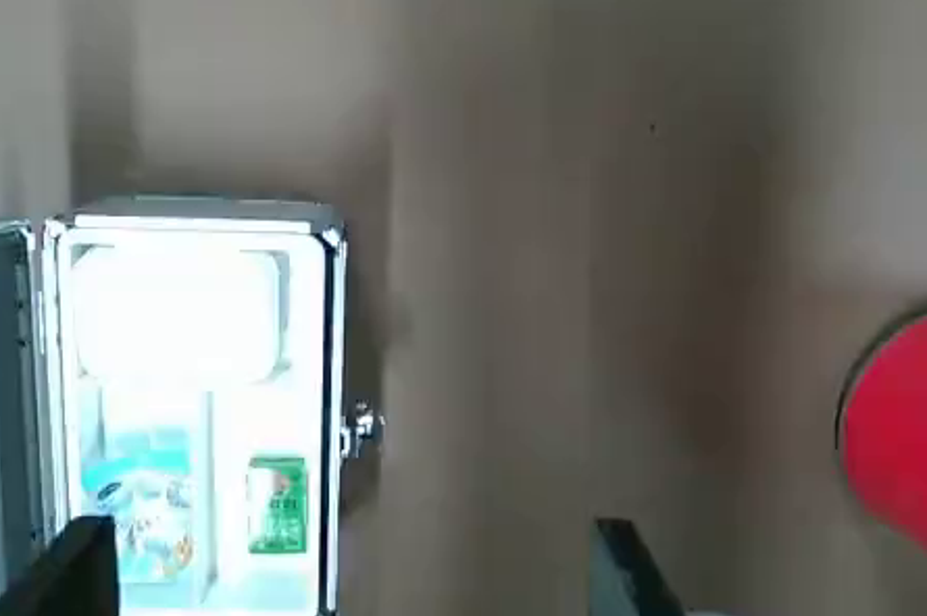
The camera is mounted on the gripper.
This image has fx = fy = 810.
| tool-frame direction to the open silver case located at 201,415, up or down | Down |
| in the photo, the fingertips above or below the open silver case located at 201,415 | Below |
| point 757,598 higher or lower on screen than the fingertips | Lower |
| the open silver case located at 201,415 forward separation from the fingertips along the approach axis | 31.9 cm |
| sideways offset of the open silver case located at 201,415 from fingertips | Left 11.7 cm |
